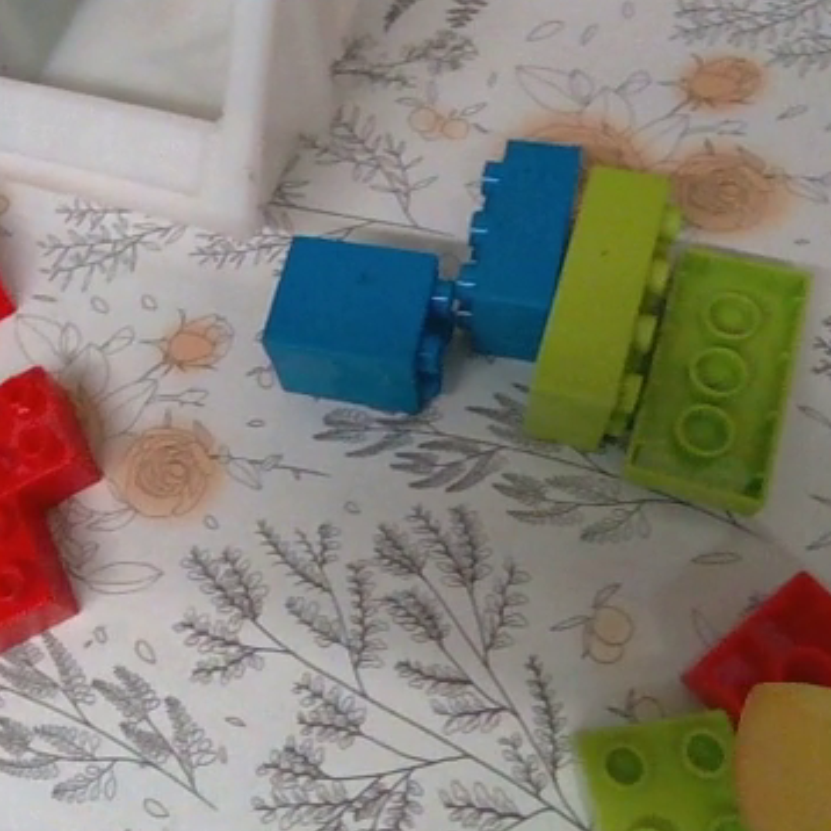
> Seen from in front of a backlit sign showing this photo, does the blue brick located at column 351, row 323 appear to the right or left of the lime green brick located at column 716, row 374?
(1) left
(2) right
1
> To move the lime green brick located at column 716, row 374 onto the spot of the blue brick located at column 351, row 323 by the shortest path, which way does it go in the image, right or left?
(1) left
(2) right
1
